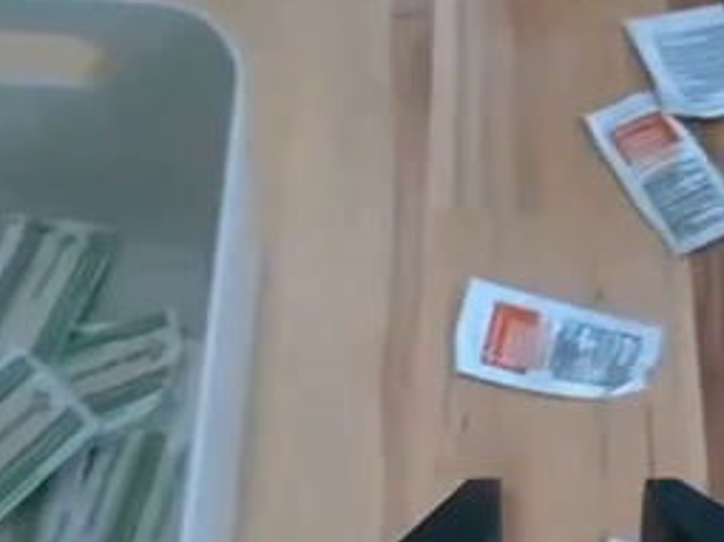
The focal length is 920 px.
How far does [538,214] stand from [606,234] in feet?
0.078

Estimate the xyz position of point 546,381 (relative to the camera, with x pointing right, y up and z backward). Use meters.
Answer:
(0.057, -0.034, -0.277)

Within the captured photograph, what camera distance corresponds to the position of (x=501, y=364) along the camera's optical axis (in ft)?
0.919

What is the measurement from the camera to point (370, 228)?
305 millimetres

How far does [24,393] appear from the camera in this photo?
0.873ft

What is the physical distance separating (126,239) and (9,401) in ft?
0.204

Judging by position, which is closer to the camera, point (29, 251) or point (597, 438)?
point (597, 438)

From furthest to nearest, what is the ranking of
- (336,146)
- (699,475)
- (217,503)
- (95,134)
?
1. (336,146)
2. (95,134)
3. (699,475)
4. (217,503)

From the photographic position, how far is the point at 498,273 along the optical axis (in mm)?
295

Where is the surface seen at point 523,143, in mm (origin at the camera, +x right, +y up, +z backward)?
(57, 44, -318)

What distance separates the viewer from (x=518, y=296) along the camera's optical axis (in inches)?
11.44

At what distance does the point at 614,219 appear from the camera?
302mm

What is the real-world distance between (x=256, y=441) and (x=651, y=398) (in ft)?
0.394

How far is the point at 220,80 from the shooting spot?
257 mm

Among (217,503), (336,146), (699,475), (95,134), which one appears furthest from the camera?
(336,146)

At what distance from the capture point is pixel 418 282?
29.5 cm

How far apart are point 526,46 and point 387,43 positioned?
5.0 centimetres

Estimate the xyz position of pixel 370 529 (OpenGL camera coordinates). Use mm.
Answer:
(3, -74, -260)

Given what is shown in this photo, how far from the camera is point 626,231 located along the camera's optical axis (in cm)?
30.0

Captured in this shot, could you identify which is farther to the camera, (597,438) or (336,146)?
(336,146)

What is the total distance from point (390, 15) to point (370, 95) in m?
0.036

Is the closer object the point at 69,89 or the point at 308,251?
the point at 69,89

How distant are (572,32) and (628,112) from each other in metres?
0.040
